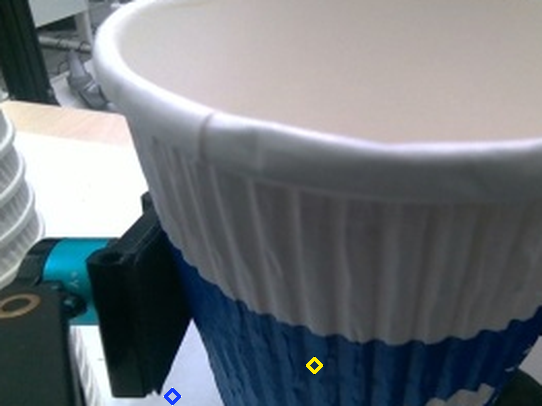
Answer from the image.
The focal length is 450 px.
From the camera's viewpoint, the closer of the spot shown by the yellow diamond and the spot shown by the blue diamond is the spot shown by the yellow diamond.
